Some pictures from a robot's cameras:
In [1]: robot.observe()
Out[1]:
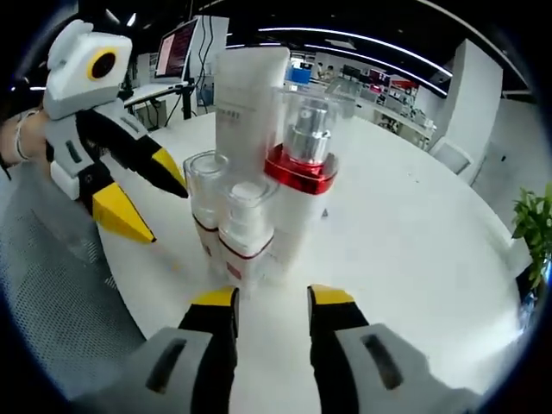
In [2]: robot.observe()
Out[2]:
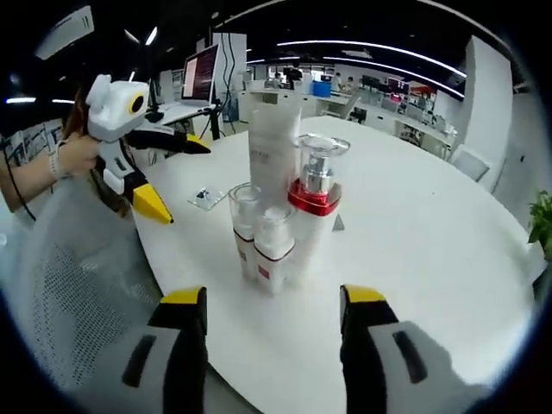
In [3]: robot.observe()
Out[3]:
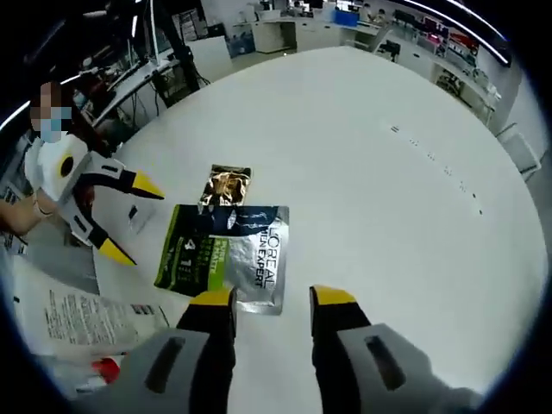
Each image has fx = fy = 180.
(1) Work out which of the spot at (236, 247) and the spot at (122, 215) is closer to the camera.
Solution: The spot at (236, 247)
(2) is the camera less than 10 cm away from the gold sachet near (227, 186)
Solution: No
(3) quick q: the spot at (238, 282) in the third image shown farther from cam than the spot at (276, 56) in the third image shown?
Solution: No
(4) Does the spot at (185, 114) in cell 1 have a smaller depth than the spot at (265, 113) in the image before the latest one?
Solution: No
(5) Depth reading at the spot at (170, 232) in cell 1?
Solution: 19.8 cm
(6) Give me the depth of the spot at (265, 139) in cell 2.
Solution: 14.2 cm
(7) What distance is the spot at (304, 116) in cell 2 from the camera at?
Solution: 251.8 cm
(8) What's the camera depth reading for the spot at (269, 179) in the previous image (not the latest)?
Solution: 15.6 cm
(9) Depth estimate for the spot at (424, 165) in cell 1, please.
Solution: 51.6 cm
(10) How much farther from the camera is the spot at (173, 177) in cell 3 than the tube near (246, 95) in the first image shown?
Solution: 17.1 cm
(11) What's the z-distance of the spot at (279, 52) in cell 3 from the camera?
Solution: 251.7 cm
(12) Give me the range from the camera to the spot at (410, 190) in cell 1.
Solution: 34.7 cm
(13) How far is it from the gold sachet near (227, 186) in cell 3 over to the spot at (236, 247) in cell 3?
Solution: 8.7 cm
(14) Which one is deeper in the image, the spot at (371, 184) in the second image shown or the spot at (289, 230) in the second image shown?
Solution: The spot at (371, 184) in the second image shown
